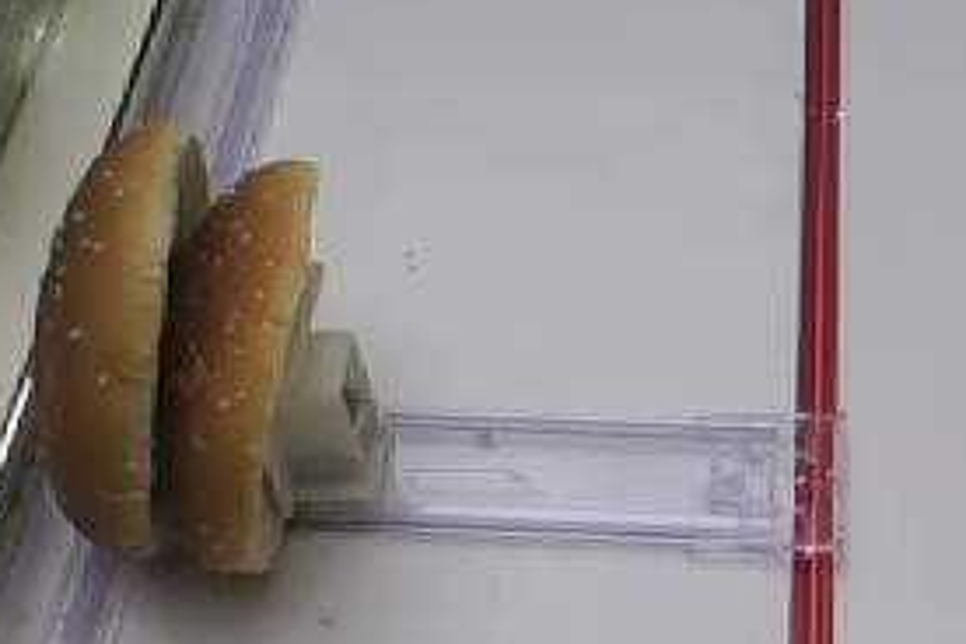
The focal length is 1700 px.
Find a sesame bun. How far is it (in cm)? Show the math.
Position in the image: (141, 194)
Endpoints: (84, 535), (138, 129)
Span in pixels = √((138 - 84)² + (535 - 129)²) = 410 px
True span ≈ 8.3 cm
Distance from the camera = focal length × true span / span in pixels = 1700 × 8.3 / 410 = 34.4 cm
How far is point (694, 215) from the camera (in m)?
0.461
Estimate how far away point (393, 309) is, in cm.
44.2
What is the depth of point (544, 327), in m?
0.438
